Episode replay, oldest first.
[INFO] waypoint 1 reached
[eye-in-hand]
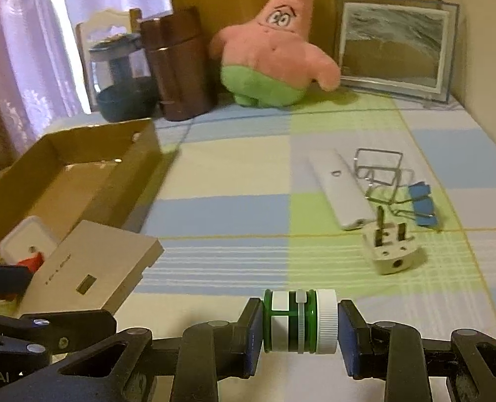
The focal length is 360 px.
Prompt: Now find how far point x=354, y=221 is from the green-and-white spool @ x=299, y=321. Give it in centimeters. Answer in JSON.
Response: {"answer_cm": 24.0}

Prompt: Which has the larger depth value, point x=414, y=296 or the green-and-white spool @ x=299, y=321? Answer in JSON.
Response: {"answer": "point x=414, y=296"}

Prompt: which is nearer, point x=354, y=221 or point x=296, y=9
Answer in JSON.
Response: {"answer": "point x=354, y=221"}

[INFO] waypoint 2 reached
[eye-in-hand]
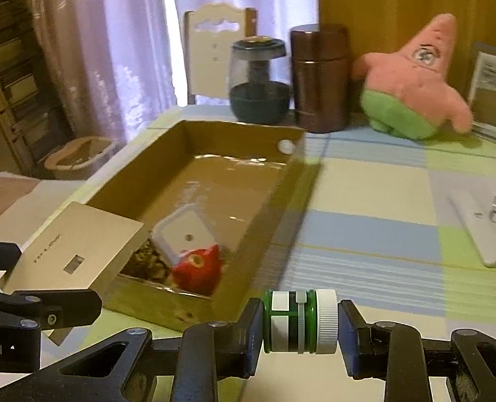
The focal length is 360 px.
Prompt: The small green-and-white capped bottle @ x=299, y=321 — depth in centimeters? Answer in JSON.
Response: {"answer_cm": 12.6}

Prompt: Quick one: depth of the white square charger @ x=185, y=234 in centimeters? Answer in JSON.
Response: {"answer_cm": 39.5}

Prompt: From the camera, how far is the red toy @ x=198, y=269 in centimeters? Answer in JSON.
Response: {"answer_cm": 32.4}

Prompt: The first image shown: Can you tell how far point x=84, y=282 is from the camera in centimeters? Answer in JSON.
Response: {"answer_cm": 19.4}

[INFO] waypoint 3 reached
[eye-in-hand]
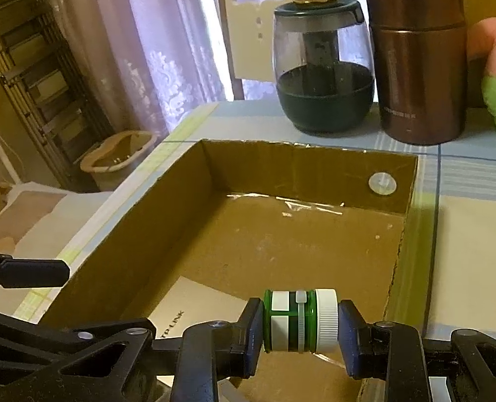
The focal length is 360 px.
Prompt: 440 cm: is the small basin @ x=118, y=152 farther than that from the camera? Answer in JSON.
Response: {"answer": false}

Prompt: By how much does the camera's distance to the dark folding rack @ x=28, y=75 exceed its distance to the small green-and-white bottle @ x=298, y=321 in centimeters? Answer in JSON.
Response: {"answer_cm": 154.8}

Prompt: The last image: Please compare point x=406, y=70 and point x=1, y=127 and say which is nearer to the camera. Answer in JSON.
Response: {"answer": "point x=406, y=70"}

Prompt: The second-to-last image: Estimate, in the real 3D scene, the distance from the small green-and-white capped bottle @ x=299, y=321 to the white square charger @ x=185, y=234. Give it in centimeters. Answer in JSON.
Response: {"answer_cm": 28.3}

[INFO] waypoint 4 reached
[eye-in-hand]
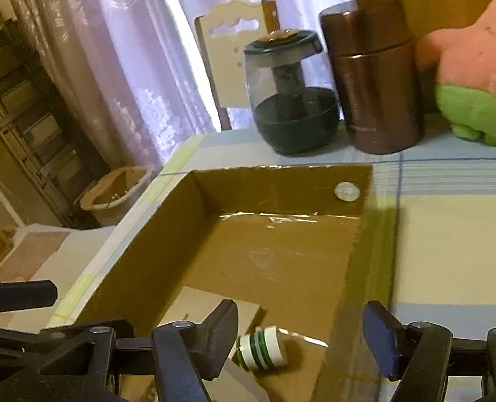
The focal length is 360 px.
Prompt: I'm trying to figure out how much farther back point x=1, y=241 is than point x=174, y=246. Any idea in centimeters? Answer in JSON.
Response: {"answer_cm": 84.2}

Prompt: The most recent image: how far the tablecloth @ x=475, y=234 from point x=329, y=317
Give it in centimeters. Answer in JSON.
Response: {"answer_cm": 16.0}

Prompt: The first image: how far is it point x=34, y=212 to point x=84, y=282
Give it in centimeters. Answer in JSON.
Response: {"answer_cm": 37.3}

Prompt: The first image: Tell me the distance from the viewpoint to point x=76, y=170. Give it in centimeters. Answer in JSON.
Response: {"answer_cm": 56.2}

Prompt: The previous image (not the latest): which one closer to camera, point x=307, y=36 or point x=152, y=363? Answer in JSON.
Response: {"answer": "point x=152, y=363"}

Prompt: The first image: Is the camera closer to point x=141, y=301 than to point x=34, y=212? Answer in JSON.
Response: {"answer": true}

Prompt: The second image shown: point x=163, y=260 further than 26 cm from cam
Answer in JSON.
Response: {"answer": true}

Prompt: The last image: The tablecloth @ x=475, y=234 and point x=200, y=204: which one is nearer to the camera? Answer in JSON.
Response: {"answer": "tablecloth @ x=475, y=234"}

